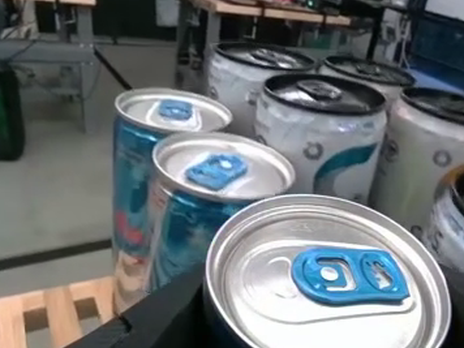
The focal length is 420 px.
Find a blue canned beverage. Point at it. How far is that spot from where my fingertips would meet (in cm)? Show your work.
Where the fingertips would meet: at (317, 282), depth ≈ 11.0 cm
Blue canned beverage: at (329, 308), depth ≈ 9.0 cm
Ahead = object depth − fingertip depth = 9.0 − 11.0 = -2.0 cm
Right of the fingertips ≈ 0.1 cm
Down from the fingertips ≈ 0.2 cm
Straight-line distance = √(ahead² + right² + down²) = √((-2.0)² + 0.1² + 0.2²) = 2.0 cm
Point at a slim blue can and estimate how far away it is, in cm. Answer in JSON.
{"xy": [218, 171], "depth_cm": 14.5}
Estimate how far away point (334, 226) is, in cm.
10.9
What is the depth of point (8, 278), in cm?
153.1
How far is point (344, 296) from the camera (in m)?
0.091
